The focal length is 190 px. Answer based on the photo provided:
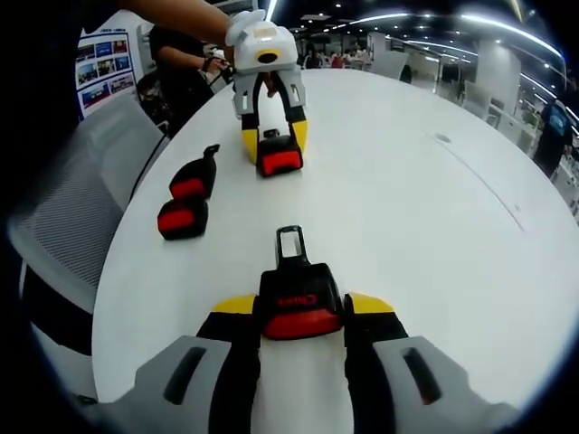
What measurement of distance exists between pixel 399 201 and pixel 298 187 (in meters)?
0.114

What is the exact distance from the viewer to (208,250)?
6.39 inches

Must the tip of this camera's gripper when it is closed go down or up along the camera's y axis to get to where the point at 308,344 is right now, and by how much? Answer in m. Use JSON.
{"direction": "down", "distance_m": 0.023}

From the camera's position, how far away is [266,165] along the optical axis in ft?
0.709

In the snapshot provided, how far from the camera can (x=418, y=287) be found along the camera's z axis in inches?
4.72

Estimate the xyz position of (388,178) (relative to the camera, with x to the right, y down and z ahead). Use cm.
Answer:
(11.5, -4.4, 21.6)

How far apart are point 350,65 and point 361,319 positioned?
5.331 meters

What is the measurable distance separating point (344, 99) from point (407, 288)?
563 mm

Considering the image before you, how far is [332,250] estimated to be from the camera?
154 mm

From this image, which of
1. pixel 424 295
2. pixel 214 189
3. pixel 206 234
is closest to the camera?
pixel 424 295

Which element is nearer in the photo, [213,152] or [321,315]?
[321,315]

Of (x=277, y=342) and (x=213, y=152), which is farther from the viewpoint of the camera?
(x=213, y=152)

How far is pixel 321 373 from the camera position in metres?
0.088

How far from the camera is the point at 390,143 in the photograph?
0.930 ft

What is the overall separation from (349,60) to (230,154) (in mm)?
5202

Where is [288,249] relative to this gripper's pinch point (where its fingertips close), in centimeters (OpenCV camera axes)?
(-1.0, -3.5, 2.0)

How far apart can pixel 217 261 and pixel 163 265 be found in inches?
2.51

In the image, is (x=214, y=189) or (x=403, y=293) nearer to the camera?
(x=403, y=293)

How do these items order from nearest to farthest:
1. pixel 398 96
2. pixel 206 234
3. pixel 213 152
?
pixel 206 234 → pixel 213 152 → pixel 398 96

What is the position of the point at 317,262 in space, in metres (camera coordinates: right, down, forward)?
(0.018, 0.038, 0.148)

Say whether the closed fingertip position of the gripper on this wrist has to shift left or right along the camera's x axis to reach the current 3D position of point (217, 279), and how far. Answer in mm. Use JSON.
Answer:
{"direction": "left", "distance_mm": 68}

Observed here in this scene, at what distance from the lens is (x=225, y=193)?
219mm

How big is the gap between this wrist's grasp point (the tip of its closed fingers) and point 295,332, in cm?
3.3

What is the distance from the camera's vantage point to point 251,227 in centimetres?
17.9

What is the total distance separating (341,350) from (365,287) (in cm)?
5.0

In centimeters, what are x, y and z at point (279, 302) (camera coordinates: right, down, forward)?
(-0.9, 5.0, 10.1)

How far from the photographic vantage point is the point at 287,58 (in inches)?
6.77
